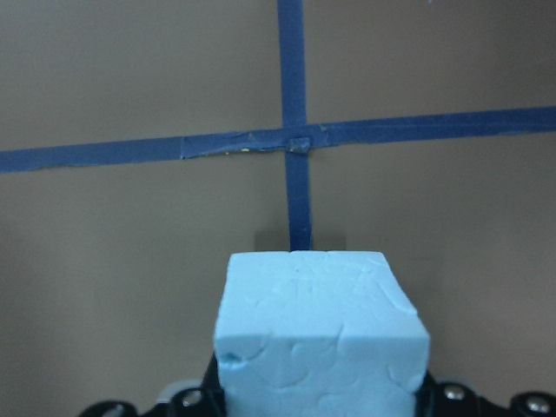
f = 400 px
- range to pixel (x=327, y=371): 12.1 cm
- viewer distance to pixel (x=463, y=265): 17.3 cm
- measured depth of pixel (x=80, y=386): 20.2 cm
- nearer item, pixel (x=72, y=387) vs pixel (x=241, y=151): Pixel (x=241, y=151)
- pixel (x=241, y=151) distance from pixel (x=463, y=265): 10.7 cm
